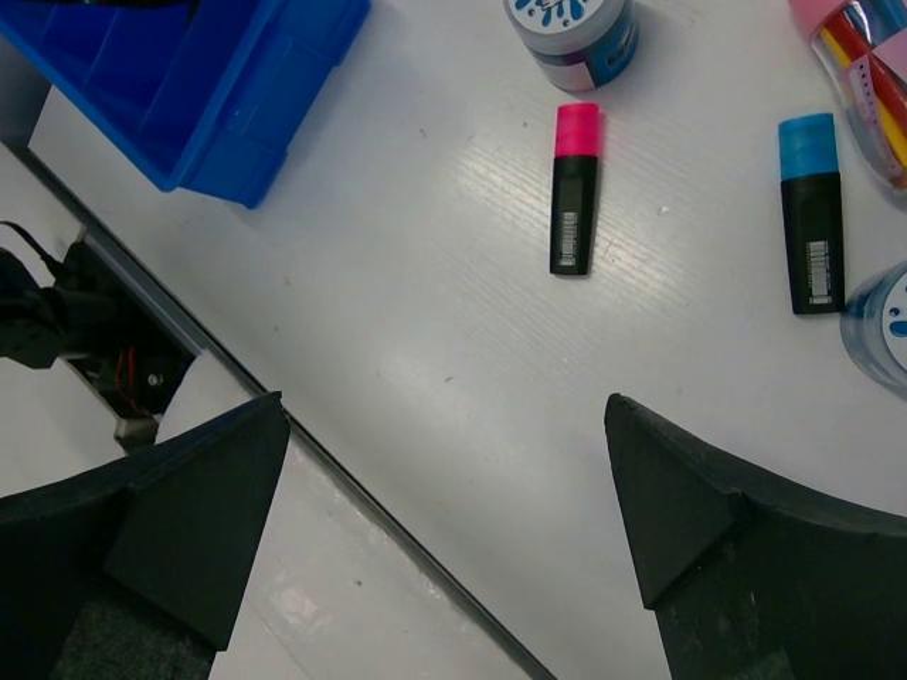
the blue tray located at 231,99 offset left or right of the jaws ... 6.1 in to the left
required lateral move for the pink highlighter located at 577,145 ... right
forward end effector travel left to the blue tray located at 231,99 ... 11.1 in
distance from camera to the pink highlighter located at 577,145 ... 13.4 in
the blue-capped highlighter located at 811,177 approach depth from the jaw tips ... 6.7 in
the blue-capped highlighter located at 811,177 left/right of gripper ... right
